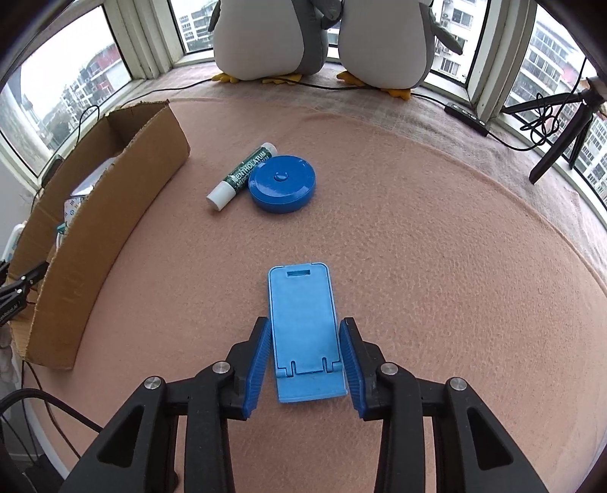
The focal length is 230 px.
Input: If I'm looking through this camera, how far away is the point at <268, 210> (cm)?
Output: Approximately 16.4 centimetres.
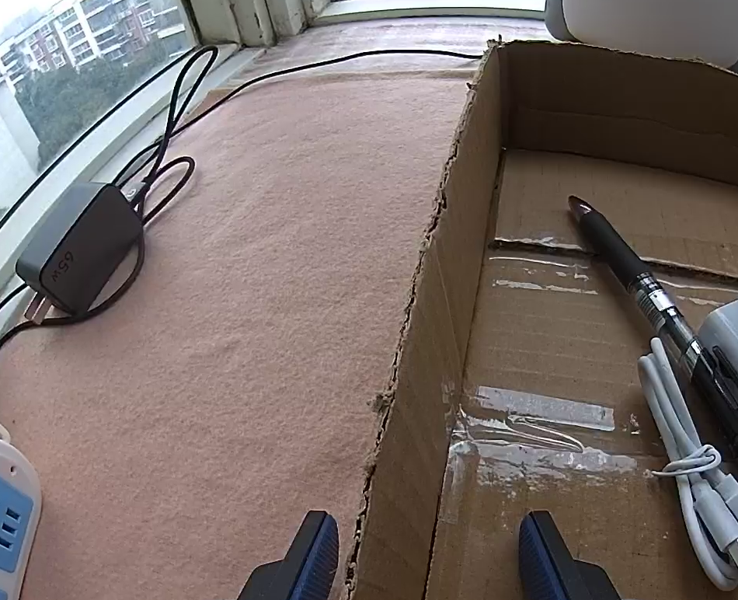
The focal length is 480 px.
Input: If I'm looking through this camera, how far away is the point at <270, 574> (cm)?
Output: Approximately 8.5 centimetres.
